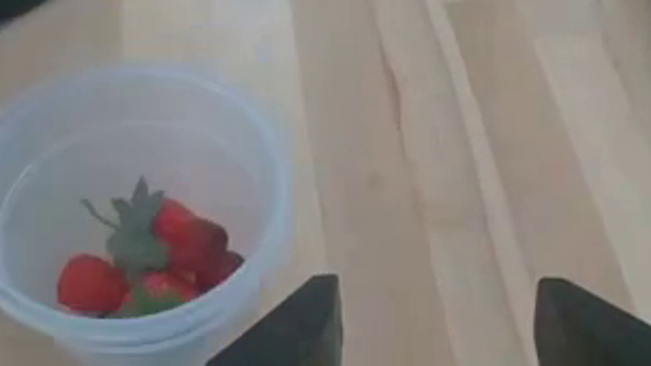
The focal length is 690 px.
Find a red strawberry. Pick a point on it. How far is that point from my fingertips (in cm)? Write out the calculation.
Where the fingertips would meet: at (435, 324), depth ≈ 10.9 cm
Red strawberry: at (93, 285), depth ≈ 27.0 cm
Forward = object depth - fingertip depth = 27.0 - 10.9 = 16.1 cm
Right of the fingertips ≈ -11.8 cm
Down from the fingertips ≈ 1.3 cm
Total distance = sqrt(forward^2 + right^2 + down^2) = sqrt(16.1^2 + (-11.8)^2 + 1.3^2) = 20.0 cm
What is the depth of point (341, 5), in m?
0.41
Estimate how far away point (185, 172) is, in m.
0.29
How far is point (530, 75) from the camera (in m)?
0.41
